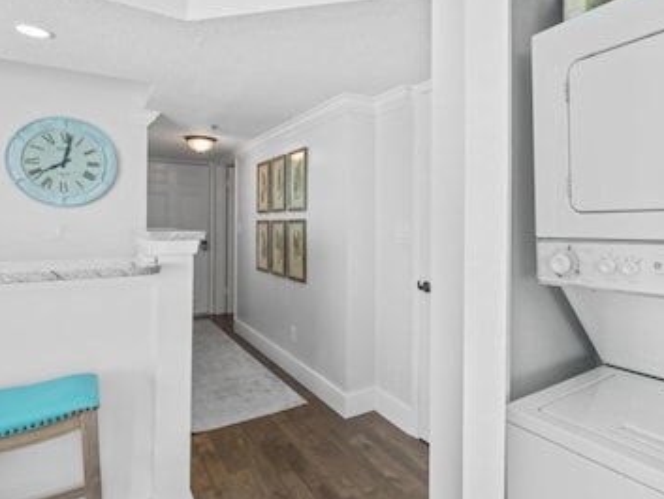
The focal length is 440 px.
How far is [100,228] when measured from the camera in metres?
3.05

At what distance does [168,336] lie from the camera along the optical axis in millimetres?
2010

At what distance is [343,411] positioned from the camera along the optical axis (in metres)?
3.20

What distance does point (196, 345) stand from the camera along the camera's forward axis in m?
5.10

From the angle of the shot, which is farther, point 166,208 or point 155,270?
point 166,208

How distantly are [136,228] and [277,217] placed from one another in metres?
1.52

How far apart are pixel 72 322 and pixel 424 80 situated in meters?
2.21

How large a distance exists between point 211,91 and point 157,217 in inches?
151

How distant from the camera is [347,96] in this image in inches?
120

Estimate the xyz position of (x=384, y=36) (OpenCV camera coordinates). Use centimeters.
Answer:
(26, -99, 200)

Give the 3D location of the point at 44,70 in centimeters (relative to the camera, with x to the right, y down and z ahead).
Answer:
(-170, -109, 290)

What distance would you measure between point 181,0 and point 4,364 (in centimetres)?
155

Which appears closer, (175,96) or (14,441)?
(14,441)

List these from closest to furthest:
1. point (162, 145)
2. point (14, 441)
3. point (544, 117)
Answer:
point (544, 117) → point (14, 441) → point (162, 145)

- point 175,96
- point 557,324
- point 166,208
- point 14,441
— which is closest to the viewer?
point 557,324

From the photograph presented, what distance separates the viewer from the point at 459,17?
1.17 m

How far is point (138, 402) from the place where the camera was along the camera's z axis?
2.04m

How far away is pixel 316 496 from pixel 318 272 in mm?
1710

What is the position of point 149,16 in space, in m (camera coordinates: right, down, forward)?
(-0.72, -0.96, 1.89)

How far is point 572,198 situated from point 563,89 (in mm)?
248

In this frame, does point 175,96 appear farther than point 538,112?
Yes

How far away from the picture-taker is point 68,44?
2.22 metres

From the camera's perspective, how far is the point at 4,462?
190cm
